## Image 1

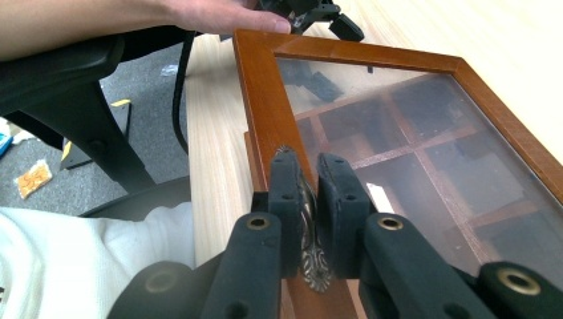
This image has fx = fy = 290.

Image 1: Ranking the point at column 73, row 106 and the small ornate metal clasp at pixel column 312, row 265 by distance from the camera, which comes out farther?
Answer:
the point at column 73, row 106
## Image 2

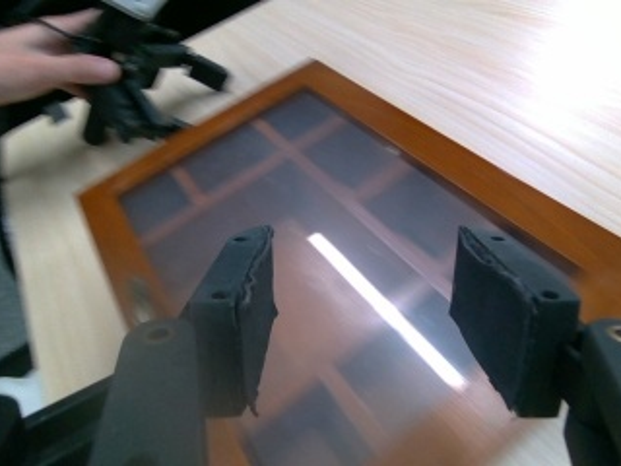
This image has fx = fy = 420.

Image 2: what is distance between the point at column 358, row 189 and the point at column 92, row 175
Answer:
about 26 cm
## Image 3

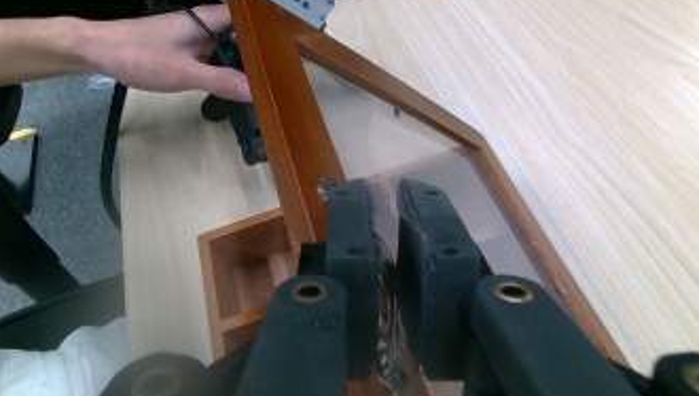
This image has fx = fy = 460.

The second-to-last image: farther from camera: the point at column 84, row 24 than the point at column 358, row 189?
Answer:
yes
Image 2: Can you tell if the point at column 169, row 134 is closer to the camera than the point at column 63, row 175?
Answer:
yes
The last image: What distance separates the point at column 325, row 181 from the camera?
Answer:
about 16 cm
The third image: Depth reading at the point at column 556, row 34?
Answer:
about 43 cm
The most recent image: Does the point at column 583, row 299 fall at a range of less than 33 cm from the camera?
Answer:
yes
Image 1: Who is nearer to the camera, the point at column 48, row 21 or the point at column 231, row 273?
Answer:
the point at column 231, row 273
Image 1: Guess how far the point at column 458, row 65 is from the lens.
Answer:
about 28 cm
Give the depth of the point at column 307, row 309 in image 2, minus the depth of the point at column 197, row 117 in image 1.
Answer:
-13 cm
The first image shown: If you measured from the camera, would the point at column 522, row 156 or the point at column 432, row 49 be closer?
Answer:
the point at column 522, row 156
